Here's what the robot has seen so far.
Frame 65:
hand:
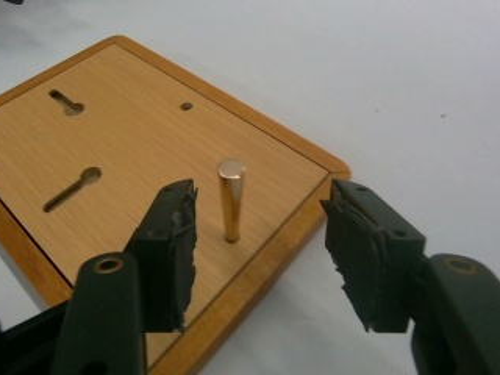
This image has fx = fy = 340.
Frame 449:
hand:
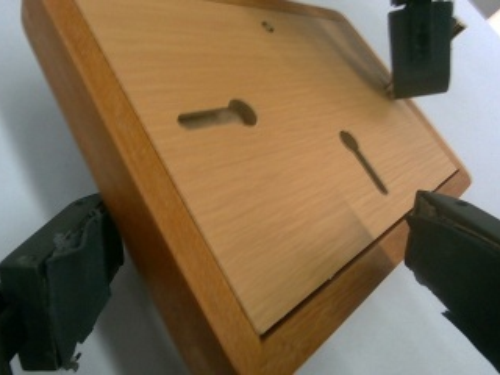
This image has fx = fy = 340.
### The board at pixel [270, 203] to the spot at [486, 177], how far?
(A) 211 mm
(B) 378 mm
(A) 211 mm

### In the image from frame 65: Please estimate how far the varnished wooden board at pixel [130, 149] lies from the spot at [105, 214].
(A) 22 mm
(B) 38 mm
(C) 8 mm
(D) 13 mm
(B) 38 mm

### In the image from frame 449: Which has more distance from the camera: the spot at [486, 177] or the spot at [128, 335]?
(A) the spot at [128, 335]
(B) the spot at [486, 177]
(B) the spot at [486, 177]

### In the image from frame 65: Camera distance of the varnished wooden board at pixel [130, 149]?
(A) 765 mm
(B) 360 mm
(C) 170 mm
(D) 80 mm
(C) 170 mm

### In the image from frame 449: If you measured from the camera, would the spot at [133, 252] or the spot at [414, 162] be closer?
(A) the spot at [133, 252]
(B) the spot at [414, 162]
(A) the spot at [133, 252]

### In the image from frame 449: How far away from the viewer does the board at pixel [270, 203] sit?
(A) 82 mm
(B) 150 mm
(A) 82 mm

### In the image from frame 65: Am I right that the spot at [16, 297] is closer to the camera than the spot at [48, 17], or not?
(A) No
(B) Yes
(B) Yes

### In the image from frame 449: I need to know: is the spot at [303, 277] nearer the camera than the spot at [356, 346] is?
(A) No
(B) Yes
(B) Yes

